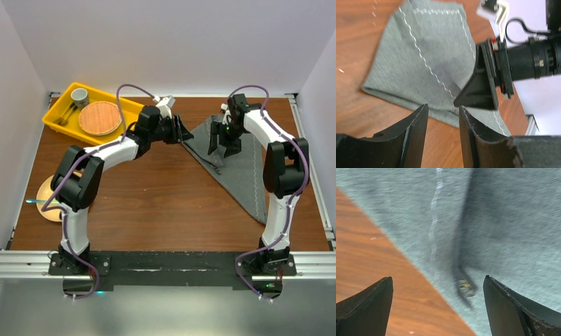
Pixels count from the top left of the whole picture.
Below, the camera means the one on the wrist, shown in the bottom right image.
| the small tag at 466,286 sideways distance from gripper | 2.8 cm right |
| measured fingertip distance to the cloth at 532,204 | 8.4 cm |
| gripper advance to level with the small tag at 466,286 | 2.9 cm |
